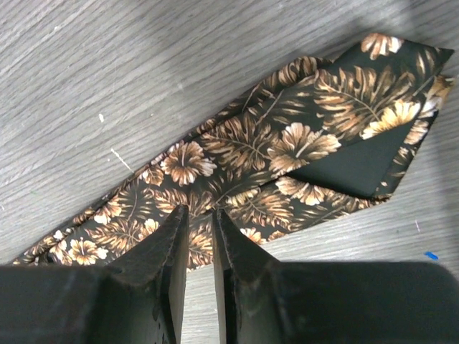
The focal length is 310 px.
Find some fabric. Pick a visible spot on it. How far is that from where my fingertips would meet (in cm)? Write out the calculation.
Where the fingertips would meet: at (199, 213), depth ≈ 14.9 cm
Fabric: at (297, 159), depth ≈ 13.7 cm
Ahead = object depth - fingertip depth = 13.7 - 14.9 = -1.2 cm
Right of the fingertips ≈ 4.3 cm
Down from the fingertips ≈ -2.5 cm
Total distance = √(ahead² + right² + down²) = √((-1.2)² + 4.3² + (-2.5)²) = 5.1 cm
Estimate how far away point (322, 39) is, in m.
0.111
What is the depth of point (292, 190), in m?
0.147
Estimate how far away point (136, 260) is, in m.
0.081
